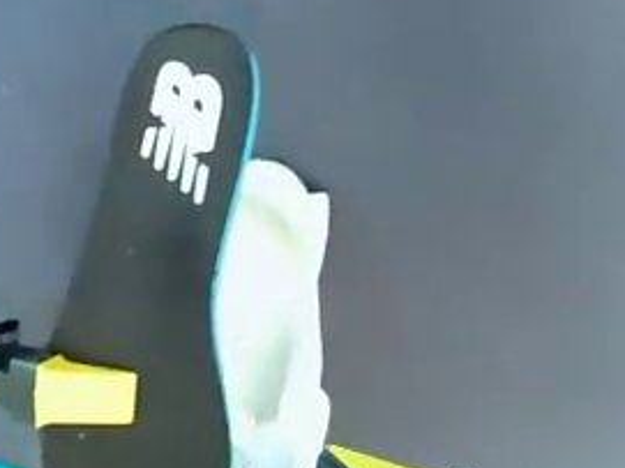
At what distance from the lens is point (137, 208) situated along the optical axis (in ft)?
0.600

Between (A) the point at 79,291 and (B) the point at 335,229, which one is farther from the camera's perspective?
(B) the point at 335,229

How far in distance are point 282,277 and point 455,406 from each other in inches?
8.13

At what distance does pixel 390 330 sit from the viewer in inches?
15.89

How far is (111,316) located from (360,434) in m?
0.293

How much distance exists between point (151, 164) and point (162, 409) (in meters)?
0.098

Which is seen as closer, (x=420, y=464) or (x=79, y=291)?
(x=79, y=291)

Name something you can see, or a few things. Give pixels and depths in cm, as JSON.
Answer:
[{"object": "white shoe", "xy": [282, 310], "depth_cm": 32.4}, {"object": "black insole", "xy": [155, 284], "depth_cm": 17.9}]

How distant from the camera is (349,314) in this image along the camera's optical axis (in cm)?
40.4

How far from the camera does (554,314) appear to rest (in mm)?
404

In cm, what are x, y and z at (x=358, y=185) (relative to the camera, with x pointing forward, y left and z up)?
(40.5, -3.9, 4.0)

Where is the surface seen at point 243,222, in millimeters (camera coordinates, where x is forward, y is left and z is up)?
(341, 49, 8)

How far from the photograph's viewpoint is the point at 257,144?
1.330 ft

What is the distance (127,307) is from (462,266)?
30.2cm

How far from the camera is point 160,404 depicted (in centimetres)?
17.5

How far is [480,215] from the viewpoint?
0.405 meters

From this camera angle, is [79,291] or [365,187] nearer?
[79,291]

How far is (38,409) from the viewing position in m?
0.154
